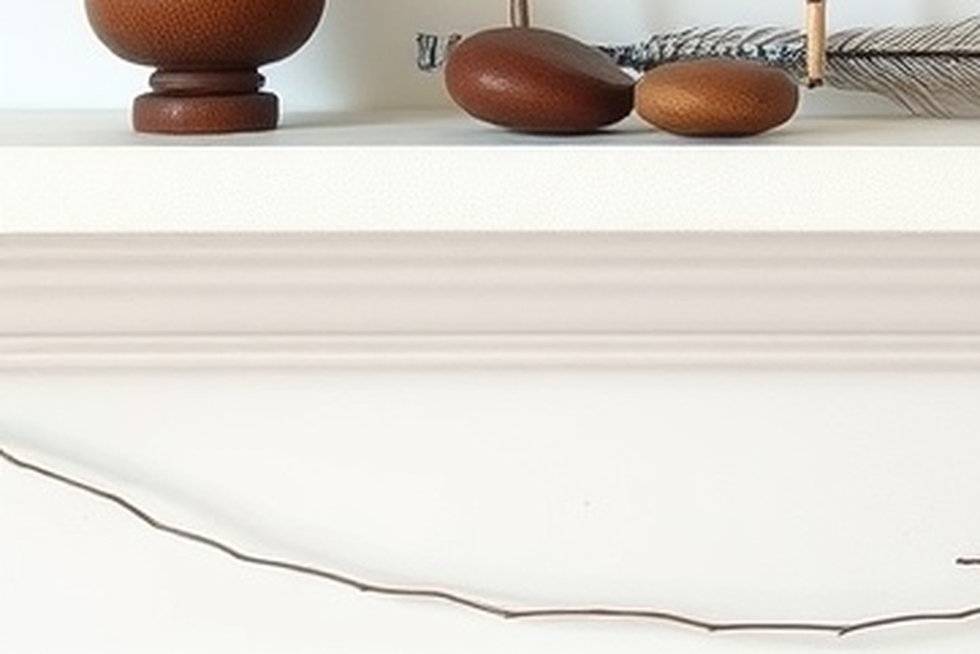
Where along the depth axis is the oval wooden stone at x=538, y=82, counting from the camera?
A) 7611 mm
B) 1171 mm
C) 2185 mm
D) 4078 mm
B

how long is the oval wooden stone at x=538, y=82
A) 39 mm
B) 20 mm
C) 75 mm
D) 10 mm
C

